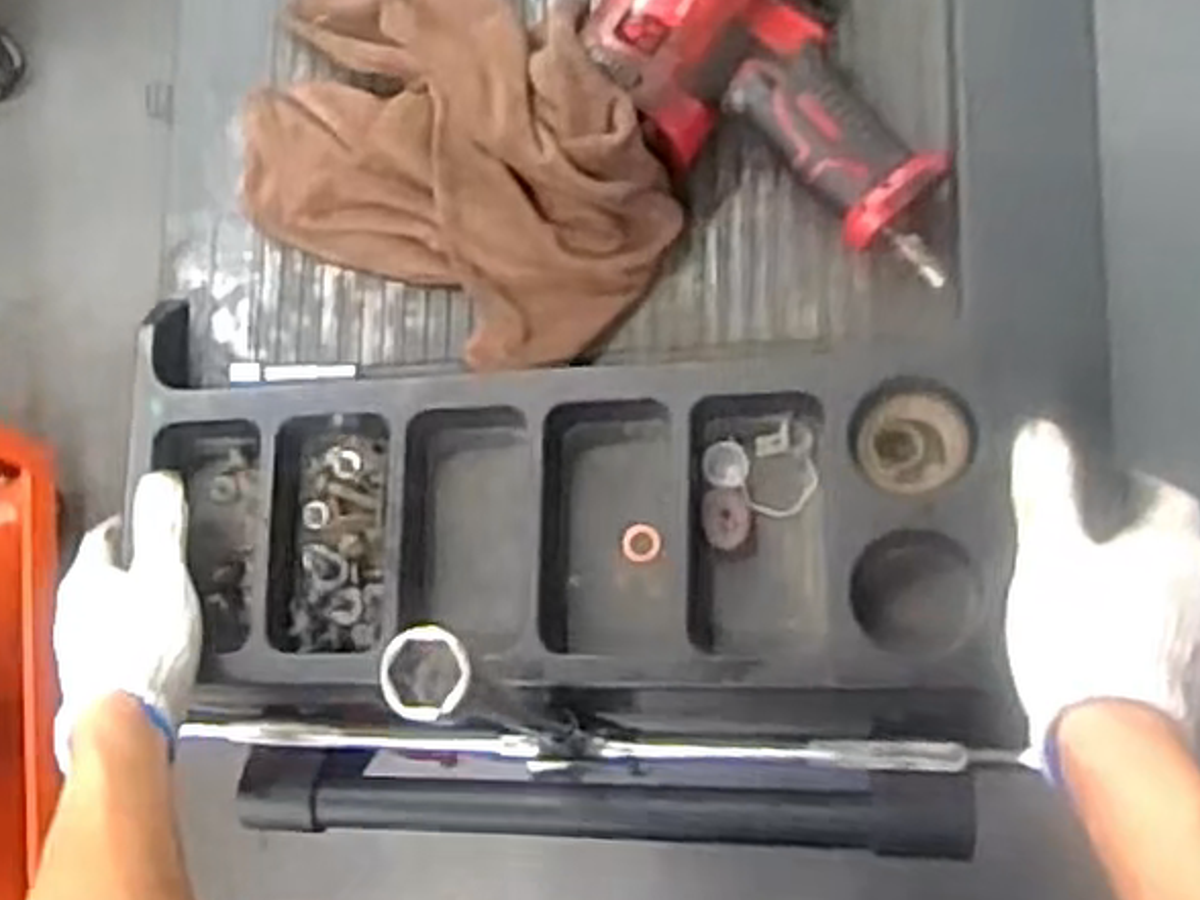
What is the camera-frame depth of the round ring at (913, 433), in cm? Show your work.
Edges: (852, 439), (974, 439)
True span across the line of sight ~ 5.6 cm
Span in the image = 974 - 852 = 122 px
Focal length ~ 1370 px
Distance from the camera = focal length * true span / span in the image = 1370 * 5.6 / 122 = 62.9 cm
